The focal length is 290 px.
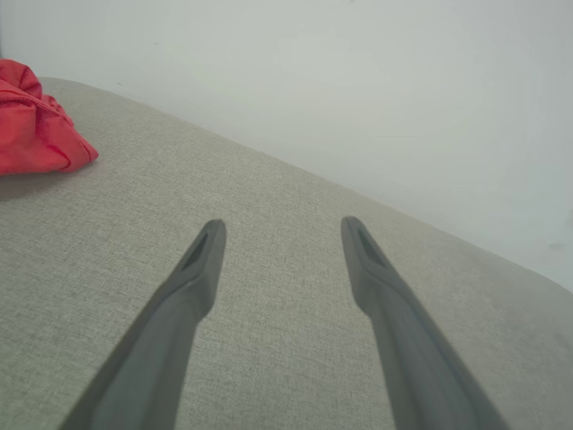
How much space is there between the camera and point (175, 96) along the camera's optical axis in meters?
0.62

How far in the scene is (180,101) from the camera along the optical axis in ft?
2.04

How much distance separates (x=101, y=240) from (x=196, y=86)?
46.9cm

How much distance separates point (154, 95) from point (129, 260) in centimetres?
51.6

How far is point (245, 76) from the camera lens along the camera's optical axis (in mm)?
578

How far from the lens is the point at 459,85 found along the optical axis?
0.54m

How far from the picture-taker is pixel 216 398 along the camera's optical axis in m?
0.18

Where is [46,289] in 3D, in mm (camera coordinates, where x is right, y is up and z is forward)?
(-157, -49, 192)

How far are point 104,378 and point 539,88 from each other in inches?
29.85

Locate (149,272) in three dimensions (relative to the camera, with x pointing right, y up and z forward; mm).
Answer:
(-105, -44, 226)

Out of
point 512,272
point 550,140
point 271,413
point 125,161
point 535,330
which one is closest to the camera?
point 271,413

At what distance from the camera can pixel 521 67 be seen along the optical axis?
51.1cm

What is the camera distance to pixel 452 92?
0.55 metres

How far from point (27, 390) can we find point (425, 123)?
0.67 meters

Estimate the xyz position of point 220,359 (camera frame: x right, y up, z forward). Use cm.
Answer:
(-4.5, -9.8, 20.1)

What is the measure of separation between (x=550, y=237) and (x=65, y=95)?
3.430 ft

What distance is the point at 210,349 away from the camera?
8.00 inches

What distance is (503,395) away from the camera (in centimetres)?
26.6

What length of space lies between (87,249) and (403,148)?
23.37 inches

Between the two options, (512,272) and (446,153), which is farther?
(446,153)

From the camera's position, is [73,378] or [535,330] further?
[535,330]

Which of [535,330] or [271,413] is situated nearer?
[271,413]

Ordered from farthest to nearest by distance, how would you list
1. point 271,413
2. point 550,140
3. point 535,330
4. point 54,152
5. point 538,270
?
point 538,270, point 550,140, point 535,330, point 54,152, point 271,413
